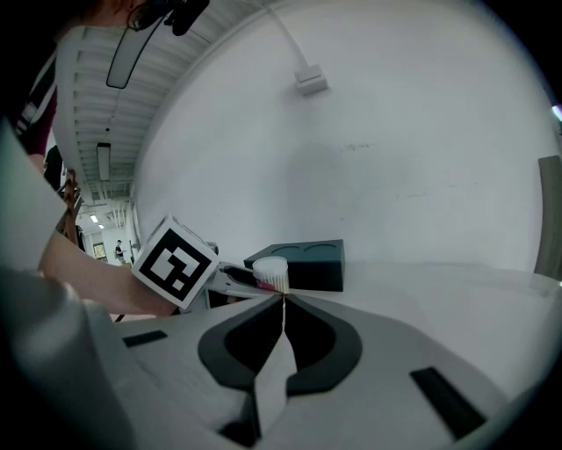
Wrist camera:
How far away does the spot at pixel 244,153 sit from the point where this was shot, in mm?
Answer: Approx. 456 millimeters.
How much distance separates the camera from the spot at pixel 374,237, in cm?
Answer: Approx. 31.9 centimeters.
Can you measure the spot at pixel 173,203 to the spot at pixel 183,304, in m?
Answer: Approx. 1.000 meters.
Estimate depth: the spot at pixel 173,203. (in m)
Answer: Approx. 0.783 meters.
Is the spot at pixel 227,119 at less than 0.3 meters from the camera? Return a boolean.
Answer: False
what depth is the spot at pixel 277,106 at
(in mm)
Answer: Approx. 367 millimeters.
